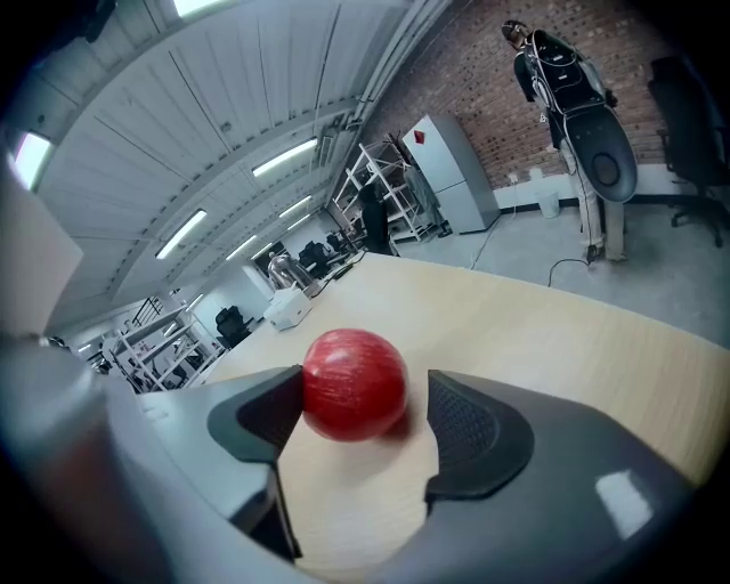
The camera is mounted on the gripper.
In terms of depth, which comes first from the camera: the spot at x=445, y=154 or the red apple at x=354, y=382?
red apple at x=354, y=382

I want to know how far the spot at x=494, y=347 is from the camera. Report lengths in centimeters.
11.3

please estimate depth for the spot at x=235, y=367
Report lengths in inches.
19.3

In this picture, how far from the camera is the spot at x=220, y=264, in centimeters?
438.1

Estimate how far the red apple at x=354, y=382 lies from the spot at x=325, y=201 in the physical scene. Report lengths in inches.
230.3

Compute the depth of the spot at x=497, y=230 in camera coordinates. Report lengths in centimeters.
170.2

